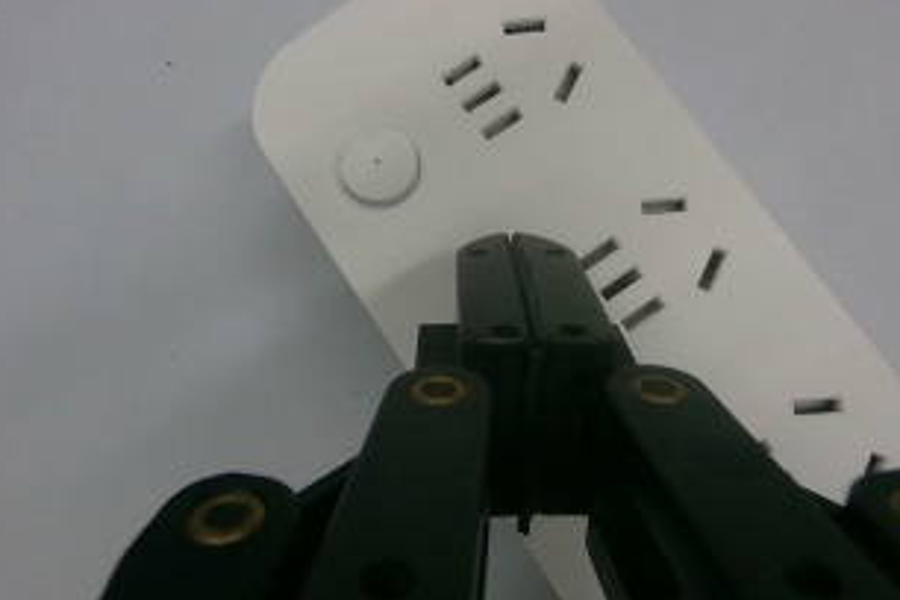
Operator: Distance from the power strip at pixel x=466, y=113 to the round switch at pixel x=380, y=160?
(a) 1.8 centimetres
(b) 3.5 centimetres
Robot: a
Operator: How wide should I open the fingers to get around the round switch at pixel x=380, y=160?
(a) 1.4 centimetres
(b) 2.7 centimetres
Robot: a
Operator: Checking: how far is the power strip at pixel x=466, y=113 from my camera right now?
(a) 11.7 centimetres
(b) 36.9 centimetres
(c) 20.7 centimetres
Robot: a
